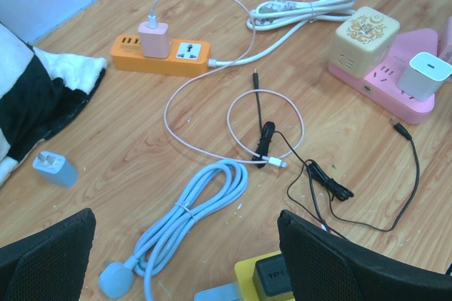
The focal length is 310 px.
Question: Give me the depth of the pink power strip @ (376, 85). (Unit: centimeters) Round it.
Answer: Approx. 41 centimeters

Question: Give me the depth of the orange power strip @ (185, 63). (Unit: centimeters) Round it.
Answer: Approx. 47 centimeters

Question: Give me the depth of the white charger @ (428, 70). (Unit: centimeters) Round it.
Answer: Approx. 36 centimeters

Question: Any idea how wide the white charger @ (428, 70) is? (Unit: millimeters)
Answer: Approx. 42 millimeters

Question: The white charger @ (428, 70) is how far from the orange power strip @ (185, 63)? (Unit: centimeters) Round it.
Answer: Approx. 31 centimeters

